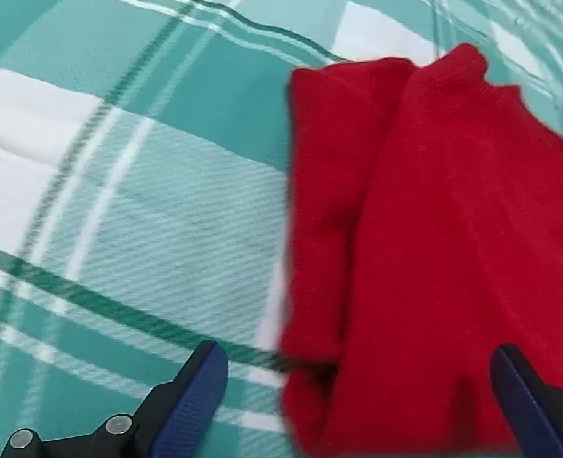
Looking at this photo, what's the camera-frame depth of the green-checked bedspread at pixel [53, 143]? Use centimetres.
12.5 centimetres
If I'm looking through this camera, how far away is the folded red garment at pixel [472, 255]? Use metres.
0.143 metres
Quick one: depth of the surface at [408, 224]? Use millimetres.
139 millimetres
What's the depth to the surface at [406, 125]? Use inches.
6.4 inches
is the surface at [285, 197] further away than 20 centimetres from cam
no
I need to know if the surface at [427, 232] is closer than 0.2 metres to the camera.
yes
